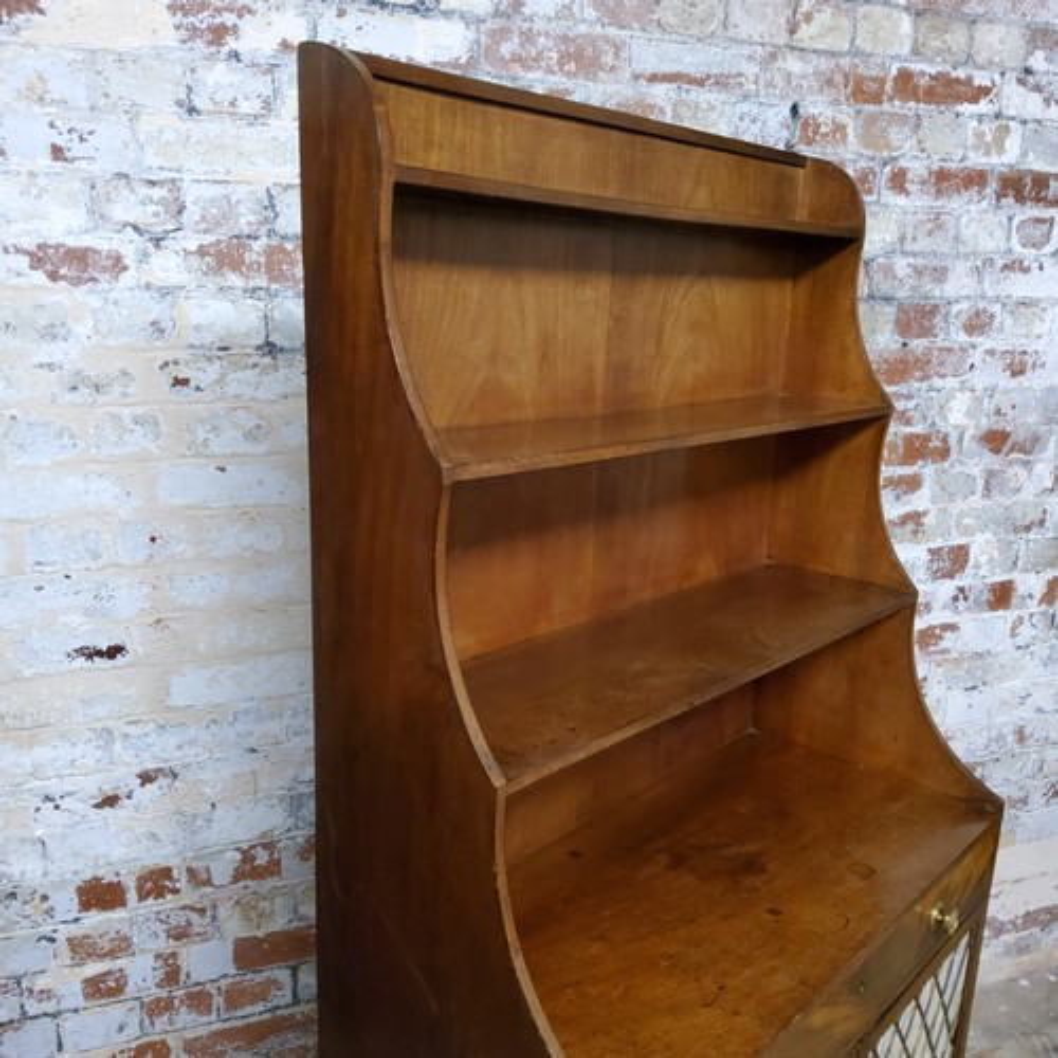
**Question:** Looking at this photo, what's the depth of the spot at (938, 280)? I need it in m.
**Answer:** Around 2.87 meters.

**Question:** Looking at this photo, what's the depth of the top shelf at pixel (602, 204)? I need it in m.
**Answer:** Around 2.01 meters.

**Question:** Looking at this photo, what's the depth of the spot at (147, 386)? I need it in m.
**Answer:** Around 2.28 meters.

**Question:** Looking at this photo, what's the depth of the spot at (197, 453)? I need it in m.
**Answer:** Around 2.33 meters.

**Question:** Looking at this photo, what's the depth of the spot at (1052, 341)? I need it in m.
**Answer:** Around 2.99 meters.

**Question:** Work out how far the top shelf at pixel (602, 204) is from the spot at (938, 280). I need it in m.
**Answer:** About 1.07 meters.

